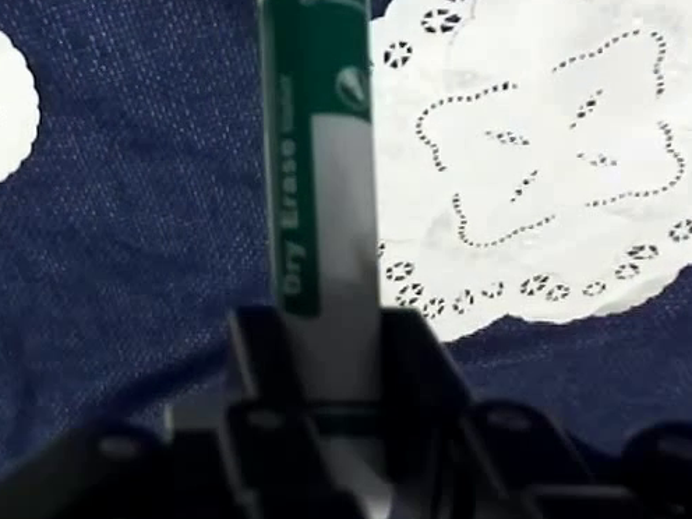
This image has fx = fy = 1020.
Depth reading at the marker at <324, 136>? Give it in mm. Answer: Roughly 169 mm.
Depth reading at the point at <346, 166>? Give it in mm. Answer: Roughly 169 mm.
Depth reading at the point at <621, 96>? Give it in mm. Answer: Roughly 461 mm.
